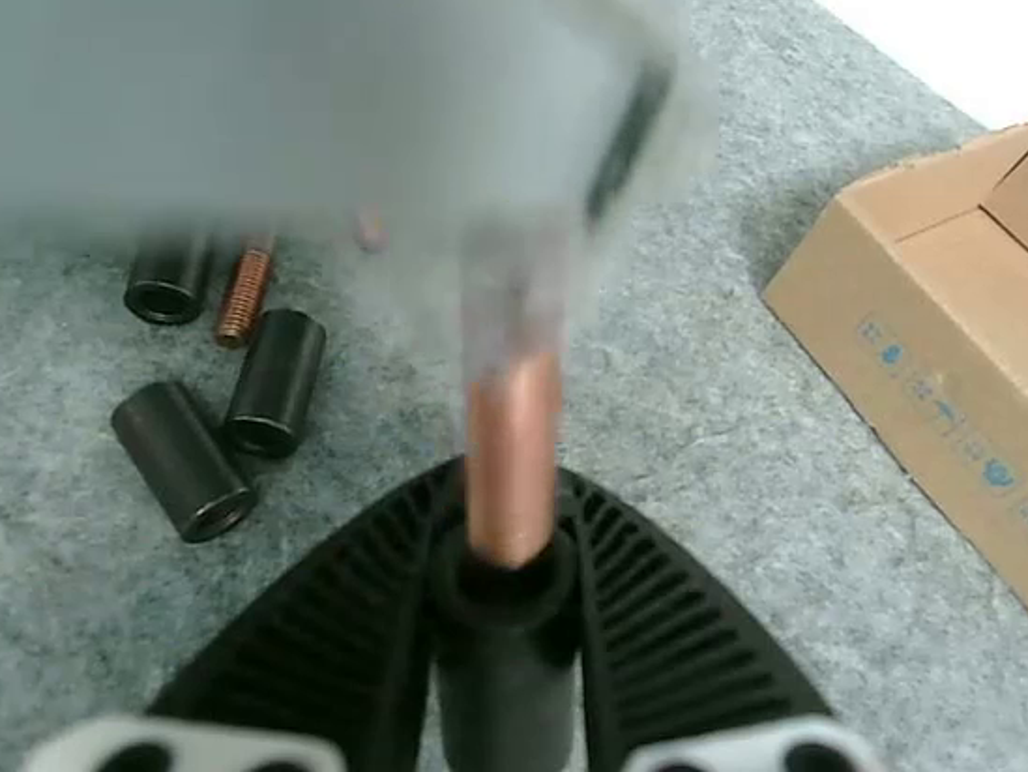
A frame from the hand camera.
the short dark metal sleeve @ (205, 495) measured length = 3.7 cm
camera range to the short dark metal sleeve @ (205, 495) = 18.3 cm
